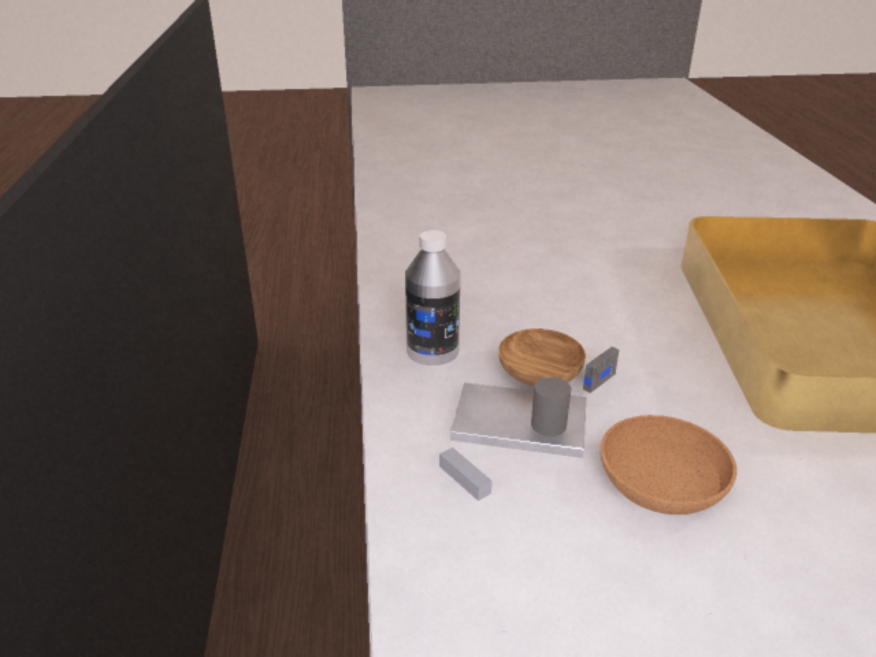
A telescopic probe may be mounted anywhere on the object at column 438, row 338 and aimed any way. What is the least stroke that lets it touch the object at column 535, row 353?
Around 5.4 centimetres.

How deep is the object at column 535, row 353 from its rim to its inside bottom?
Around 2.6 centimetres.

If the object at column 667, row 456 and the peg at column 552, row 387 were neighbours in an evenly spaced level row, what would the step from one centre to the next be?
Around 12.4 centimetres.

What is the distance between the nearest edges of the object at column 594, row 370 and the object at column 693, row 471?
Around 7.9 centimetres.

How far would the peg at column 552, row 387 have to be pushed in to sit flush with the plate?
Around 4.9 centimetres.

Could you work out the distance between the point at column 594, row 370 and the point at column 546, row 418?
Around 11.1 centimetres.

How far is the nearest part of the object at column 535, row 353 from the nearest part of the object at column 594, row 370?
Around 0.6 centimetres.

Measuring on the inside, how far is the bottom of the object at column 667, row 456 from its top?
Around 2.1 centimetres.

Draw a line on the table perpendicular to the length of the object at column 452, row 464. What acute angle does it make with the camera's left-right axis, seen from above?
Around 38°.

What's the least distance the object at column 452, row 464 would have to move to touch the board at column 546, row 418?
Around 2.9 centimetres.

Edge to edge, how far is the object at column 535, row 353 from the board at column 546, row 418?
Around 0.7 centimetres.

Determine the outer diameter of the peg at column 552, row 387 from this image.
Around 3.8 centimetres.

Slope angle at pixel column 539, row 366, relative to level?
Around 0°.

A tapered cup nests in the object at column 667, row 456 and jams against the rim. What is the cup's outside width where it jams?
Around 12.2 centimetres.

